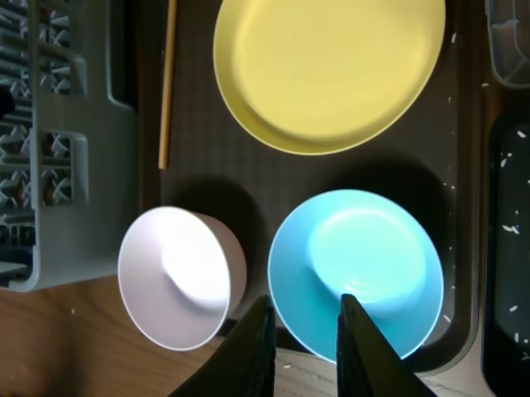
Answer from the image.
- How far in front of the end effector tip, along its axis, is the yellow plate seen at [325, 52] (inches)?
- 9.6 inches from the fingertips.
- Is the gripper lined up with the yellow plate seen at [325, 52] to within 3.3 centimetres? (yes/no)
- No.
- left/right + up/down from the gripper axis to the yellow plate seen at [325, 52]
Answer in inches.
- It's 0.7 inches to the right and 2.0 inches up.
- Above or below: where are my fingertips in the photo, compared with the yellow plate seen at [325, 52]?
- In the photo, the fingertips are below the yellow plate seen at [325, 52].
